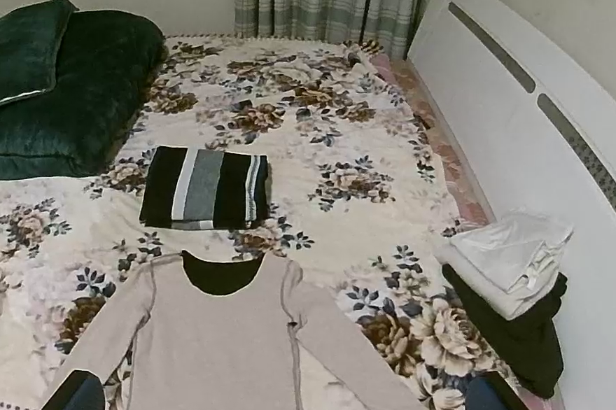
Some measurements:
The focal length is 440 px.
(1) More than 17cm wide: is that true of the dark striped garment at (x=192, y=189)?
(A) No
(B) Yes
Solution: (A)
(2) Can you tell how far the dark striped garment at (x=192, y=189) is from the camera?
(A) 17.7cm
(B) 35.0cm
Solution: (B)
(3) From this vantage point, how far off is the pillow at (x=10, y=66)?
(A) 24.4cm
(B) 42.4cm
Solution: (B)
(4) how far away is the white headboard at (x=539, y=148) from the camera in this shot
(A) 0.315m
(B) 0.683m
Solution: (A)
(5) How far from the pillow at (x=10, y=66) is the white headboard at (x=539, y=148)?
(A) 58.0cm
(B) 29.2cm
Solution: (A)
